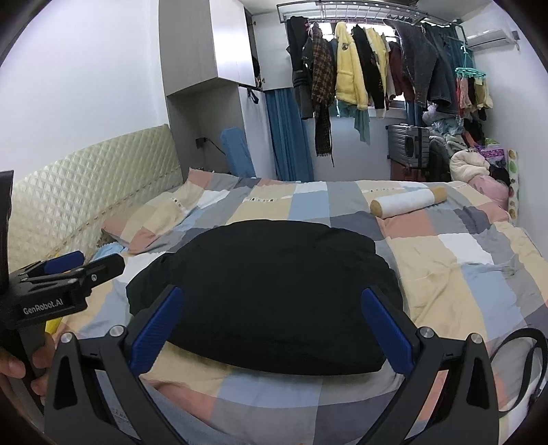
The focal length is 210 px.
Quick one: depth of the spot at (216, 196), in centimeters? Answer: In this image, the depth of the spot at (216, 196) is roughly 115.4 cm.
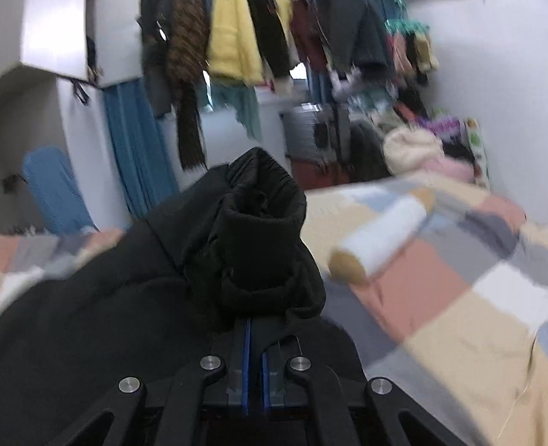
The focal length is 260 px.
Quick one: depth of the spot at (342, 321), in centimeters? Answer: In this image, the depth of the spot at (342, 321) is roughly 33.5 cm.
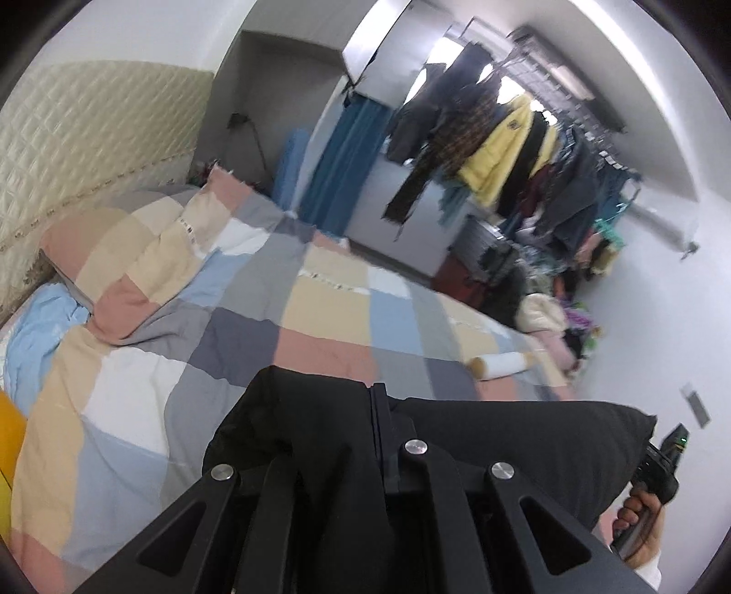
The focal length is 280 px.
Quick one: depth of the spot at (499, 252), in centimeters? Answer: In this image, the depth of the spot at (499, 252) is roughly 192.0 cm.
